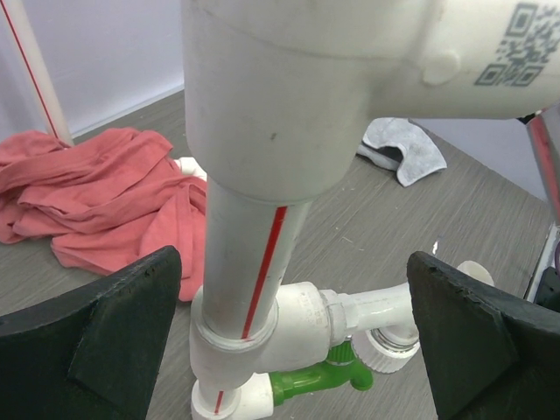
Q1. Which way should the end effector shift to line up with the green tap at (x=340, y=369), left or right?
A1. I'd say right.

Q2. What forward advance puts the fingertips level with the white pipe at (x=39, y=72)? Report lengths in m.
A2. Around 0.310m forward.

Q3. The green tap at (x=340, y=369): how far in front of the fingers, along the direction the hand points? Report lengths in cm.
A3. The green tap at (x=340, y=369) is 1.3cm ahead.

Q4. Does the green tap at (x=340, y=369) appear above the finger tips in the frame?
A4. No.

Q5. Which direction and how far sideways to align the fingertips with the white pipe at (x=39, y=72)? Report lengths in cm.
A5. Approximately 28.9cm left.

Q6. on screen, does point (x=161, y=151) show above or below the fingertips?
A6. Point (x=161, y=151) appears above the fingertips in the photo.

